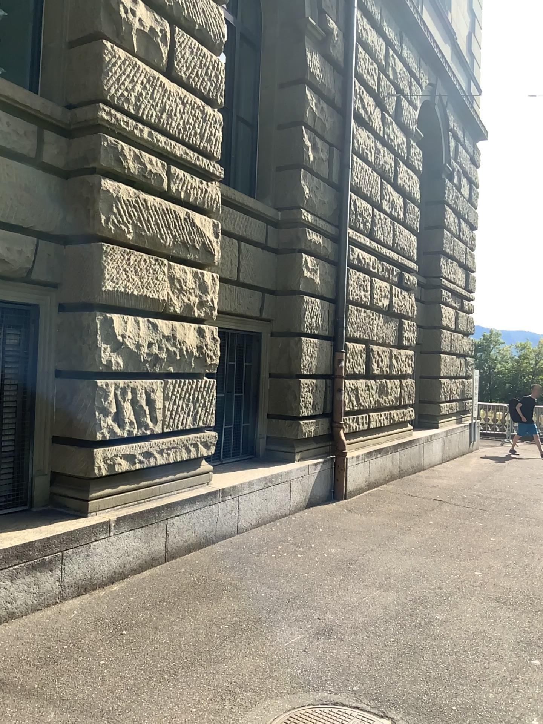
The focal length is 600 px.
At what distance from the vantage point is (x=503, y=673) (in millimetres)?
3480

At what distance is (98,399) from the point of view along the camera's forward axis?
4.55 meters

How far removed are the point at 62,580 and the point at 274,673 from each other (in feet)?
5.23

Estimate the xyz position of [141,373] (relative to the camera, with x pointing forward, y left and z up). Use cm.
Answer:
(491, 105, -16)

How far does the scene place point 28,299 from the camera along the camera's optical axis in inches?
172

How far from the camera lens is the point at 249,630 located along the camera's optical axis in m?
3.77

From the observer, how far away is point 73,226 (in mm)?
4633

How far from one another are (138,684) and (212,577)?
1562mm

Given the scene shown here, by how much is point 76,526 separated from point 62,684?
4.11ft

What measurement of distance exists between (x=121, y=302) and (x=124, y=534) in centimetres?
176

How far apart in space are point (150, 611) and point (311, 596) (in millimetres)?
1189

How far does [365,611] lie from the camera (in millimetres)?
4238

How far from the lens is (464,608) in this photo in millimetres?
4371

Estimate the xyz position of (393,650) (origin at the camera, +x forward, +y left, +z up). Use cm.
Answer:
(367, -74, -180)

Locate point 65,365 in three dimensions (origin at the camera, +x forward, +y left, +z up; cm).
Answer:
(462, 157, -8)

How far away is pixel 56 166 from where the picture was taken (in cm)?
459

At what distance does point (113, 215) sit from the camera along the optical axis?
15.0 feet
